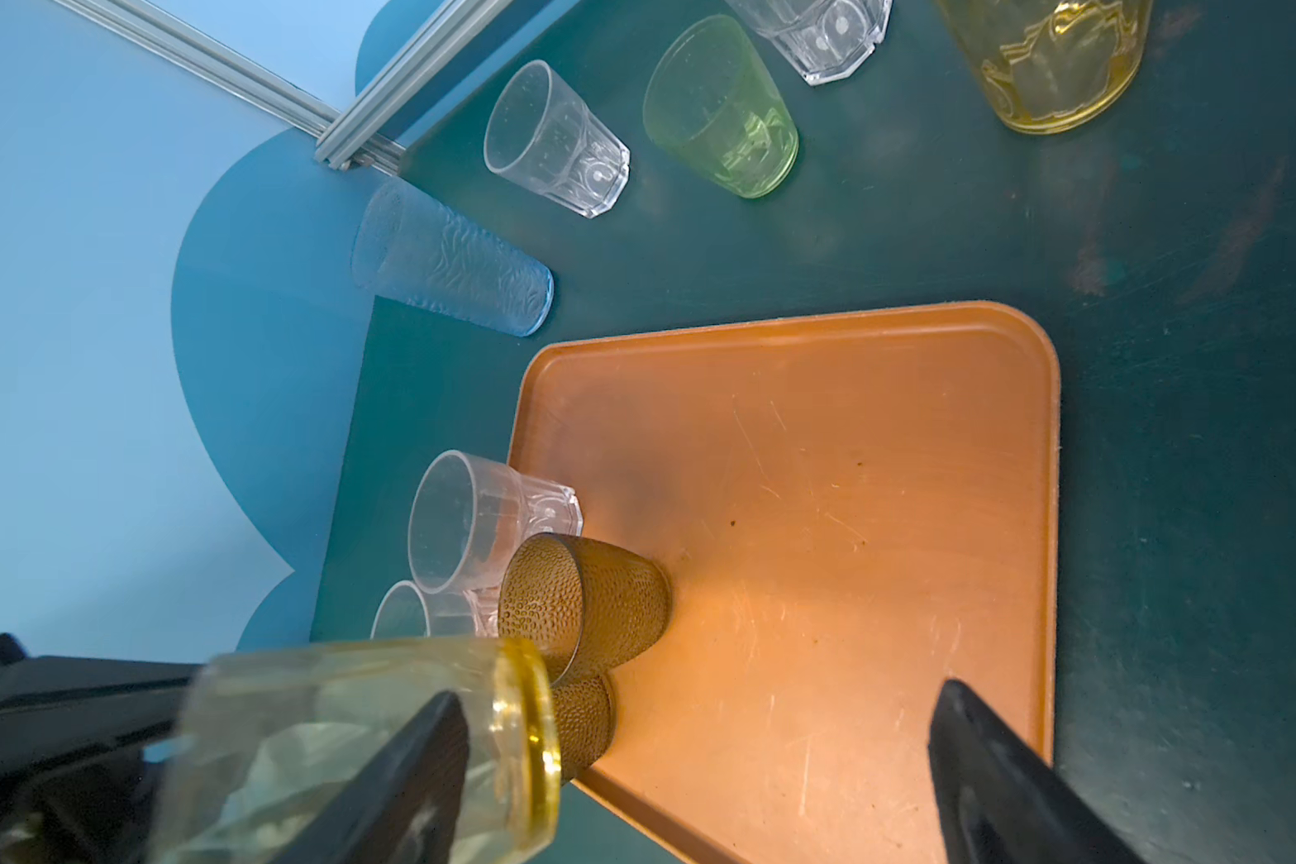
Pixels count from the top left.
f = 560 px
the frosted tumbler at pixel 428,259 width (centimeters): 7.2
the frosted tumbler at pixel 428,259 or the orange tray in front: orange tray
